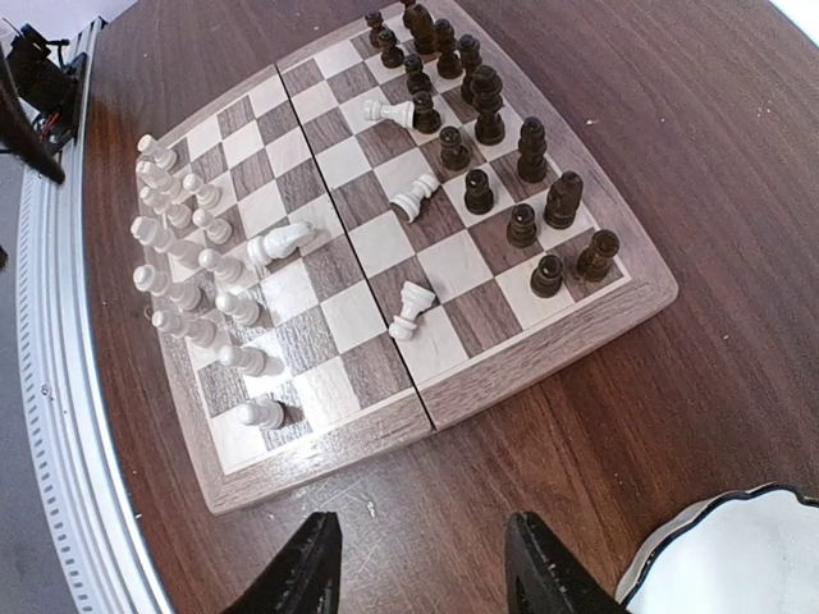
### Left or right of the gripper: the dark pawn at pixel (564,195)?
Right.

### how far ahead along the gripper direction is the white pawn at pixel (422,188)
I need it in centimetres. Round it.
Approx. 17 cm.

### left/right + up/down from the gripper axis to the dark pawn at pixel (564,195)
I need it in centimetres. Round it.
6 cm to the right; 6 cm up.

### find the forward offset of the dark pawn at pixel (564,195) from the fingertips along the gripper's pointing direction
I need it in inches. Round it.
Approx. 5 in.

